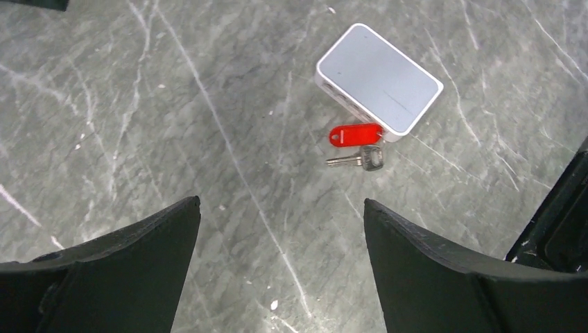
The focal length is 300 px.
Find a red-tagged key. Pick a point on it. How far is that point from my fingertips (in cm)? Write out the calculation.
Where the fingertips would meet: pixel (280, 203), depth ≈ 14.9 cm
Red-tagged key: pixel (349, 135), depth ≈ 27.1 cm
Forward = object depth − fingertip depth = 27.1 − 14.9 = 12.2 cm
Right of the fingertips ≈ 5.7 cm
Down from the fingertips ≈ -4.7 cm
Distance = √(forward² + right² + down²) = √(12.2² + 5.7² + (-4.7)²) = 14.3 cm
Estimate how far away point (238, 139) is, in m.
0.28
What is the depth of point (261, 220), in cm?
26.7
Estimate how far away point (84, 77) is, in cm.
28.4
